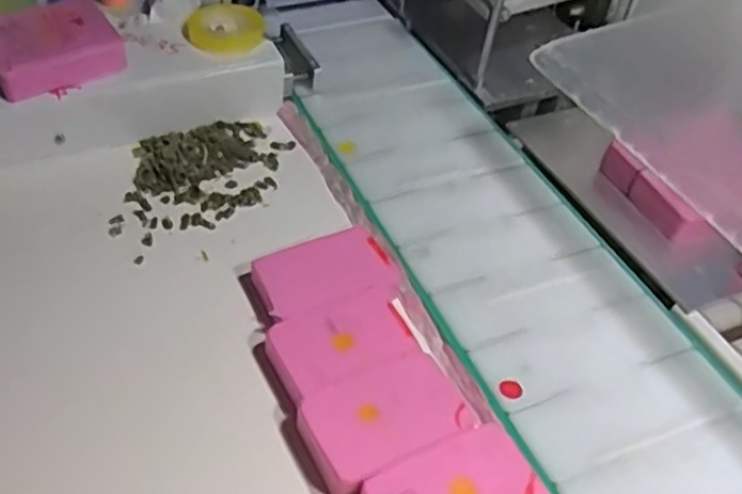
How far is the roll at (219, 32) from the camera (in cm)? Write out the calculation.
Endpoints: (183, 29), (265, 29)
True size ≈ 5.6 cm
Size in pixels = 265 - 183 = 82 px
Focal length ≈ 740 px
Depth = focal length * true size / size in pixels = 740 * 5.6 / 82 = 50.5 cm
